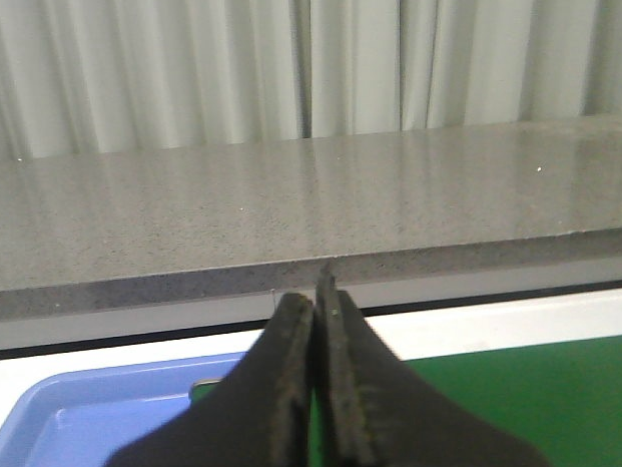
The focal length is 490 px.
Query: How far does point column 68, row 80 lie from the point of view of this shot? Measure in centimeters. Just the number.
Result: 109.2
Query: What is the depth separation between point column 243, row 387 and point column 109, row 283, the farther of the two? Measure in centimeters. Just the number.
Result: 51.2
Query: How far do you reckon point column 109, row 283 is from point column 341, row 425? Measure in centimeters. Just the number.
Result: 57.3
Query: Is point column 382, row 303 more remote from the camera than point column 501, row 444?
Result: Yes
